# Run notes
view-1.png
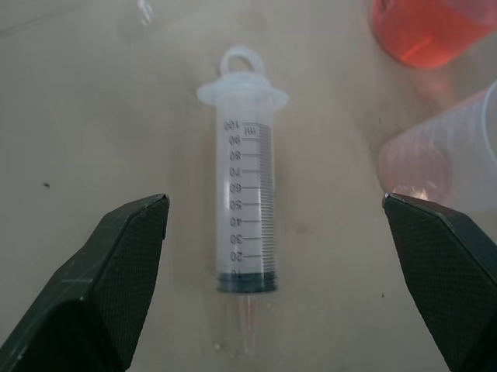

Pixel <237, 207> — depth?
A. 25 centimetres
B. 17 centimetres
B
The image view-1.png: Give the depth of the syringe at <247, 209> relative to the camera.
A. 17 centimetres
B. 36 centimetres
A
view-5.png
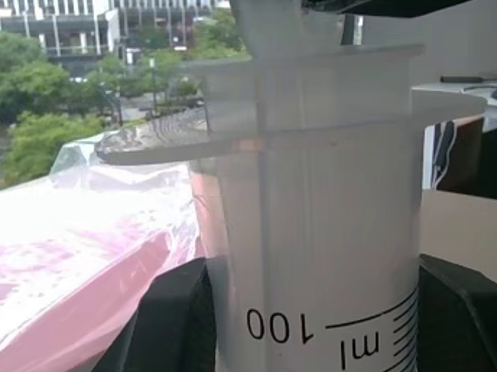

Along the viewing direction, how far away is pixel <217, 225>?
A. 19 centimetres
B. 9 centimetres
B
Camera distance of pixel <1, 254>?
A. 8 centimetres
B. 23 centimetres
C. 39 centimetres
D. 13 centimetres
C
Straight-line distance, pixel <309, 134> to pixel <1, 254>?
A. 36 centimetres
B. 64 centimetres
A
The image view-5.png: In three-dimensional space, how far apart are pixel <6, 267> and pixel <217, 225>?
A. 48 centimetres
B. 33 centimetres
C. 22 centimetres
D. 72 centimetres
B
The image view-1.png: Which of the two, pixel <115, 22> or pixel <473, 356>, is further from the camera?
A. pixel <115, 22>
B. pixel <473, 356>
A
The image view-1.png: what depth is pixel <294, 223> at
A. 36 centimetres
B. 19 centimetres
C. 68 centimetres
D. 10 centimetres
B
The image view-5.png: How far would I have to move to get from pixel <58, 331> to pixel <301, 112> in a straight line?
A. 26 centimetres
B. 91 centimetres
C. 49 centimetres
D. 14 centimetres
A
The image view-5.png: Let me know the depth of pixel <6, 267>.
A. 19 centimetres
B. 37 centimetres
B
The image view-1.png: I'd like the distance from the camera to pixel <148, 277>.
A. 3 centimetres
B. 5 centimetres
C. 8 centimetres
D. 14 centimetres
C
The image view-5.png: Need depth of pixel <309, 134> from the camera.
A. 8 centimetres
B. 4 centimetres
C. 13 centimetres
A
